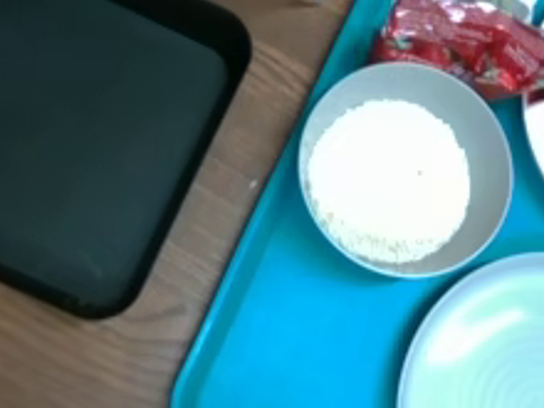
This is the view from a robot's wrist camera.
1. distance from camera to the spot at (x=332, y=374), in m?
0.456 m.
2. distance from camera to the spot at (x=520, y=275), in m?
0.471 m.
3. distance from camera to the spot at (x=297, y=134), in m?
0.475 m.
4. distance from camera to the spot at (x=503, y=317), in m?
0.471 m.
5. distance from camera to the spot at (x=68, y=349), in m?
0.443 m.
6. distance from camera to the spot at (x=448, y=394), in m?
0.460 m.
